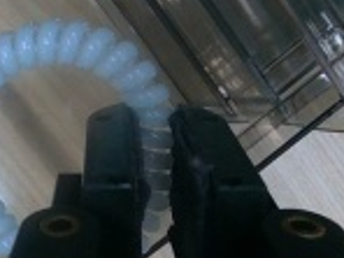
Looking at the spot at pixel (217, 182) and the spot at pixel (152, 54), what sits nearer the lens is the spot at pixel (217, 182).
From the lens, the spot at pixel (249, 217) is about 7.8 centimeters away.
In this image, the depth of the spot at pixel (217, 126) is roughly 9.7 centimeters.
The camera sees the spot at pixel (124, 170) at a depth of 8.0 centimeters.
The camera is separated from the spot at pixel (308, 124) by 12.7 centimeters.
